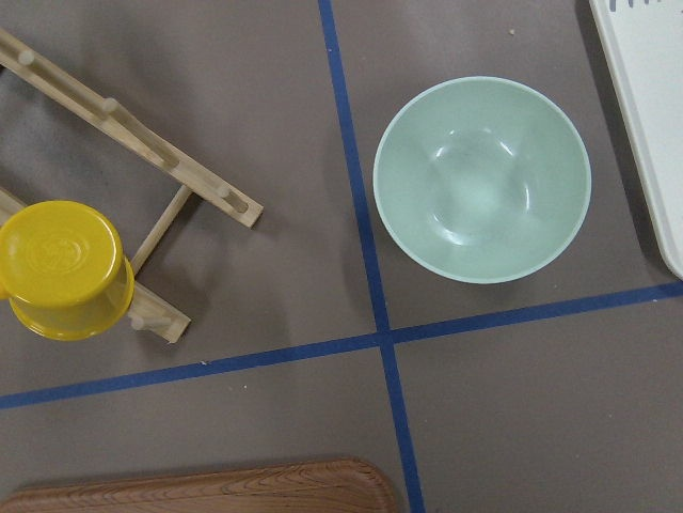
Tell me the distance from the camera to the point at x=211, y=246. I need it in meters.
0.382 metres
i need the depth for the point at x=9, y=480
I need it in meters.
0.376 metres
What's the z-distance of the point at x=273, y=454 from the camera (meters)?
0.360 metres
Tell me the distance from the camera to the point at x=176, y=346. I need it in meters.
0.376 metres
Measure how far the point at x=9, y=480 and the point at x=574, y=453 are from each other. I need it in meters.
0.418 metres
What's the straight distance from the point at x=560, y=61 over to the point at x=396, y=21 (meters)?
0.129 metres
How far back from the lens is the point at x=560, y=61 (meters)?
0.373 metres
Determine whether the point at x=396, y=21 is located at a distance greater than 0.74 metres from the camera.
no
